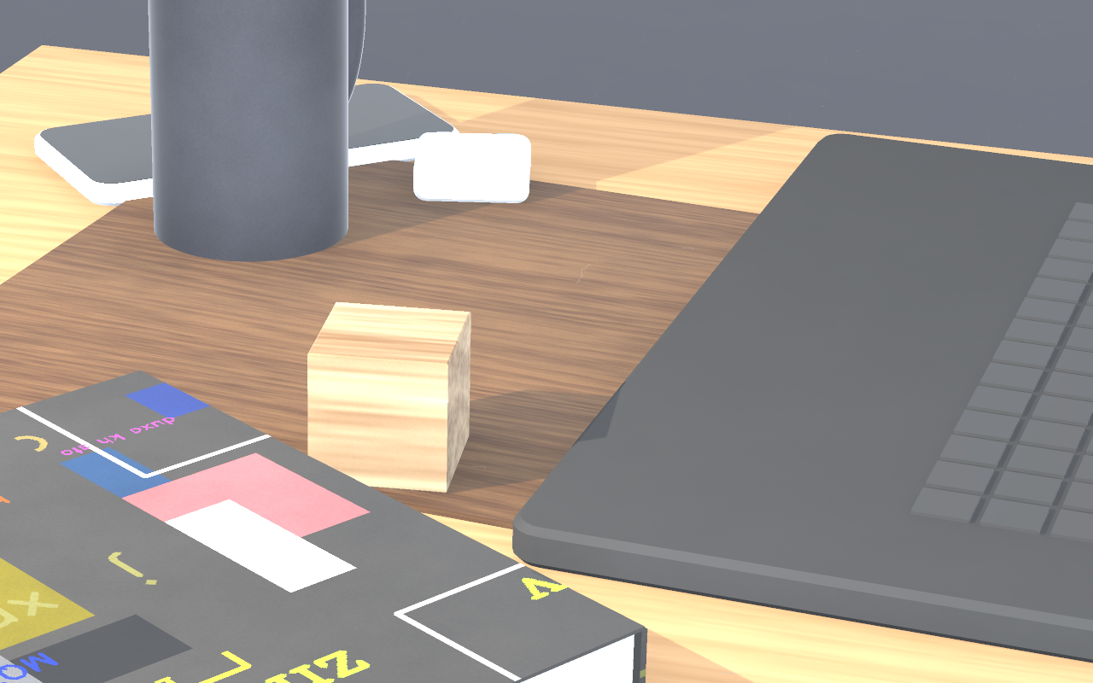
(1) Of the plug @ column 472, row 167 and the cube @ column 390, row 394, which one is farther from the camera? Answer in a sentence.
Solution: The plug sits farther back.
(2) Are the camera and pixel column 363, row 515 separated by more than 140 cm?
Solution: no
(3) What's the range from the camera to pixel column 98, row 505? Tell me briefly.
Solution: Roughly 81.7 cm from the viewpoint.
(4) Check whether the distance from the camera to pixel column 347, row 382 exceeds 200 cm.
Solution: no
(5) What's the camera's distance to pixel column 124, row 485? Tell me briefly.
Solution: Depth: 82.9 cm.
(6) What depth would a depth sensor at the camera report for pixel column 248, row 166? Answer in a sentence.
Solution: It's about 102.5 cm away.
